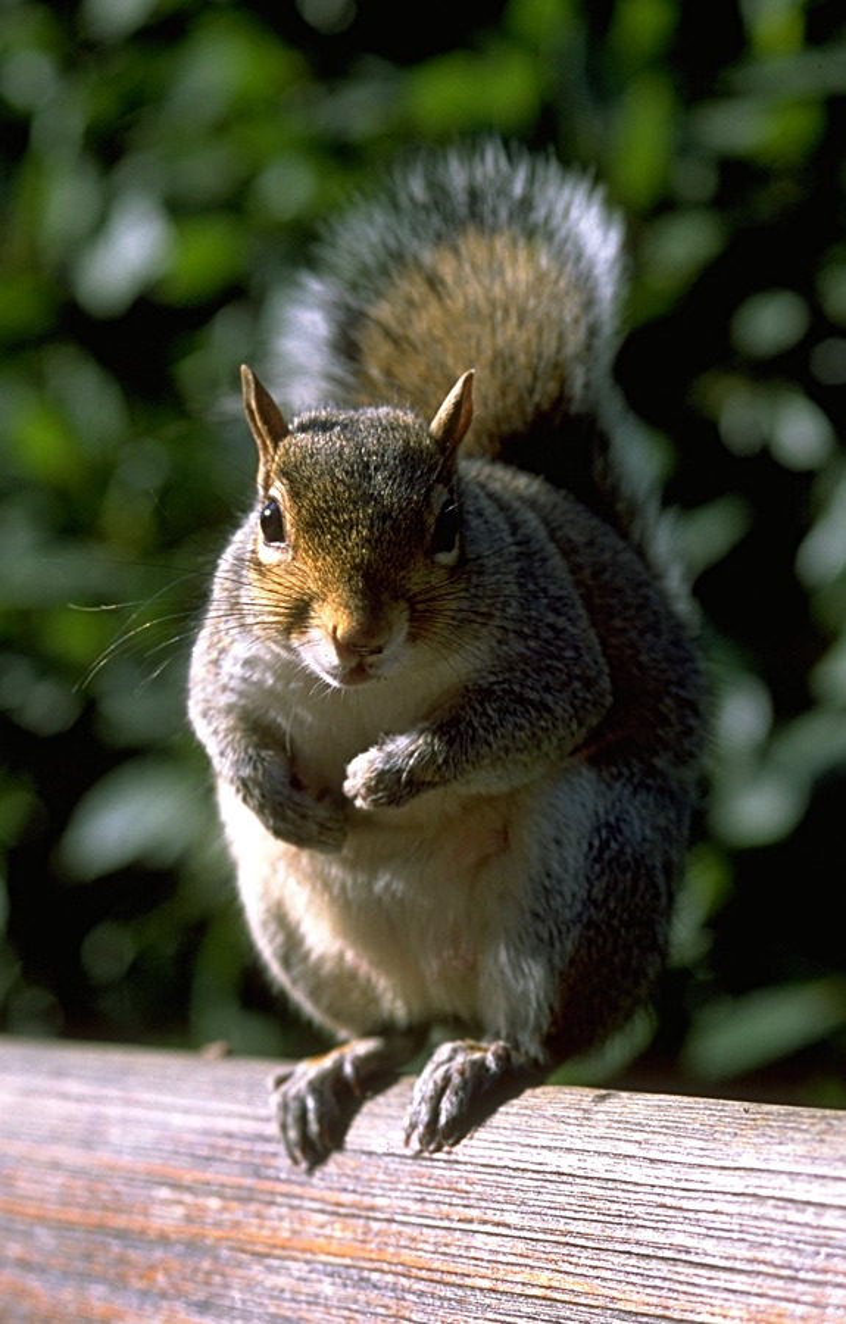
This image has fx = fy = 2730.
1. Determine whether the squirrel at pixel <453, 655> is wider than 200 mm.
No
